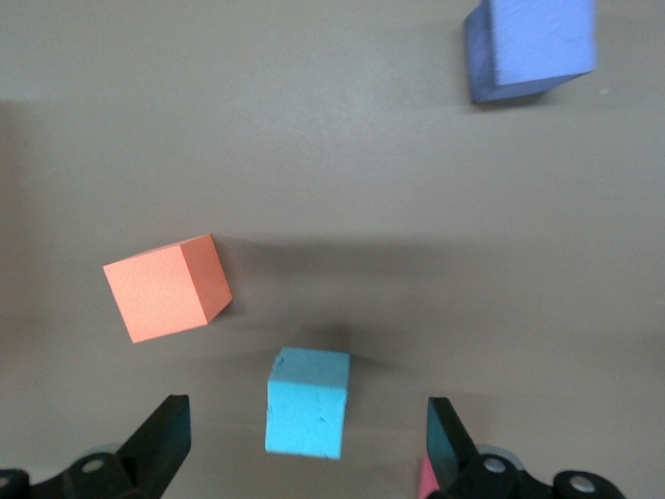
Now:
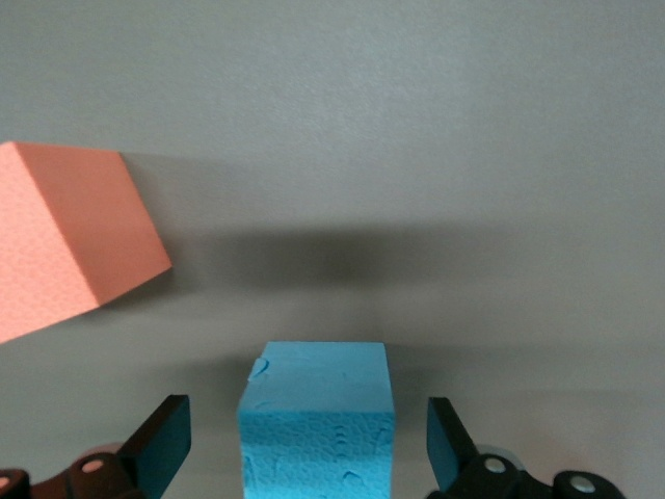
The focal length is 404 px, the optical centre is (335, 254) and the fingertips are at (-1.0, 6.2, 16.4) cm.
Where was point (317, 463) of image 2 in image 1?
[305, 411]
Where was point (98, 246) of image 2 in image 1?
[206, 292]
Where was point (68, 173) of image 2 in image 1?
[194, 254]
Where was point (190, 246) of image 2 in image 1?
[244, 288]
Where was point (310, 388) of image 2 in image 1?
[305, 374]
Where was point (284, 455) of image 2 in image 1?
[289, 406]
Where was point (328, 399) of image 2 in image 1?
[314, 380]
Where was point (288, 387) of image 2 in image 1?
[293, 372]
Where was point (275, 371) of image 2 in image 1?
[287, 364]
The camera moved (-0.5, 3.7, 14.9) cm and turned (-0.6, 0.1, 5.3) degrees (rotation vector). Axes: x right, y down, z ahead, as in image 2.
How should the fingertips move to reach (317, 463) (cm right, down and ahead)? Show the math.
In image 1: (305, 411)
Lens distortion: small
Corrected for the turn = (305, 411) rotated by (0.6, -0.1, -5.3) degrees = (319, 408)
Parallax in y = 408 - 463 = -55 px
Pixels from centre = 408 - 254 = 154 px
Depth = (focal length * move down - pixels from centre * move ahead) / parallax = (404 * 3.7 - 154 * 14.9) / (-55) = (1494.8 - 2294.6) / (-55) = -799.8 / (-55) = 14.5 cm
Right of the camera = (x - centre x) * depth / focal length = (317 - 335) * 14.5 / 404 = -0.6 cm
Down from the camera = (y - centre y) * depth / focal length = (463 - 254) * 14.5 / 404 = 7.5 cm
Offset = (right, down, depth) - fingertips = (-0.6, 7.5, 14.5) - (-1.0, 6.2, 16.4) = (0.4, 1.3, -1.9) cm
Is that point where the fingertips would close? maybe
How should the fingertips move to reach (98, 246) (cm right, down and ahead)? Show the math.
In image 1: (206, 292)
Lens distortion: small
Corrected for the turn = (206, 292) rotated by (0.6, -0.1, -5.3) degrees = (209, 300)
Parallax in x = 209 - 98 = 111 px
Pixels from centre = 209 - 335 = -126 px
Depth = (focal length * move right - pixels from centre * move ahead) / parallax = (404 * (-0.5) - (-126) * 14.9) / 111 = (-202 - (-1877.4)) / 111 = 1675.4 / 111 = 15.1 cm
Right of the camera = (x - centre x) * depth / focal length = (98 - 335) * 15.1 / 404 = -8.9 cm
Down from the camera = (y - centre y) * depth / focal length = (246 - 254) * 15.1 / 404 = -0.3 cm
Offset = (right, down, depth) - fingertips = (-8.9, -0.3, 15.1) - (-1.0, 6.2, 16.4) = (-7.9, -6.5, -1.3) cm
Is that point where the fingertips would close? no
